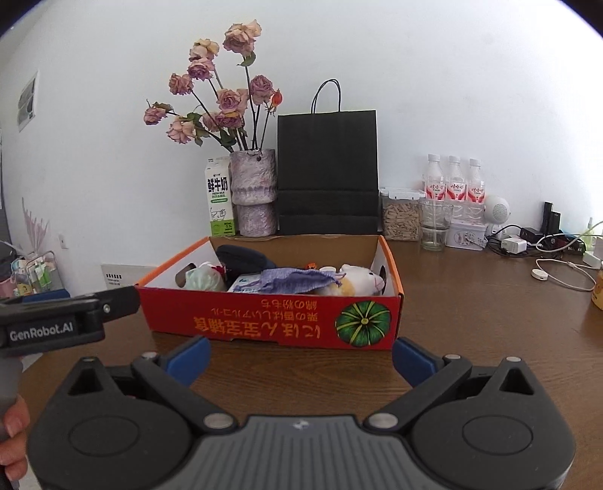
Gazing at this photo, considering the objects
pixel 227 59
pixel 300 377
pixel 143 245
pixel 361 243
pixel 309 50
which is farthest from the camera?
pixel 143 245

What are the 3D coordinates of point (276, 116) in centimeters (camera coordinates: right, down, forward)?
(-7.5, -45.0, 72.1)

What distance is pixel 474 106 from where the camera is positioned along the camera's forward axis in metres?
0.574

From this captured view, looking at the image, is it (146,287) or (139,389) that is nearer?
(139,389)

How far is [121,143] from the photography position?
867mm

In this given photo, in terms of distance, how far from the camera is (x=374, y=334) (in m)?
0.292

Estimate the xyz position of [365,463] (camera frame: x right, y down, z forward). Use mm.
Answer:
(12, 36, 43)

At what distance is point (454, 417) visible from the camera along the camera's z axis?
52mm

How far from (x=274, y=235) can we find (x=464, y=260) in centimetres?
50.1

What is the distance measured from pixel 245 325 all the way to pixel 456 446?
0.941 feet

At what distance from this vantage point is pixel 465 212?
0.659 metres

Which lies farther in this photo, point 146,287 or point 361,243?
point 361,243

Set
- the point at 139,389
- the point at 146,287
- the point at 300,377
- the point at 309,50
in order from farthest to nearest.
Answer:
1. the point at 309,50
2. the point at 146,287
3. the point at 300,377
4. the point at 139,389

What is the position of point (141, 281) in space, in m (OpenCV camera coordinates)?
(-0.216, 0.013, 0.332)

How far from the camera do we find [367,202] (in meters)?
0.655

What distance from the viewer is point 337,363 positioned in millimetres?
288

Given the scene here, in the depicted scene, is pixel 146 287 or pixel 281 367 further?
pixel 146 287

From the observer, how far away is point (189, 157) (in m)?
0.834

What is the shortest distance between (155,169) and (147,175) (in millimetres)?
50

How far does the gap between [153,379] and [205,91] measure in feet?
3.094

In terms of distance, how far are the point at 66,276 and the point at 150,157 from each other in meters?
1.090

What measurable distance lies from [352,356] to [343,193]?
0.466 metres

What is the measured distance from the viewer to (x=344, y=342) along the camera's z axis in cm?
30.1
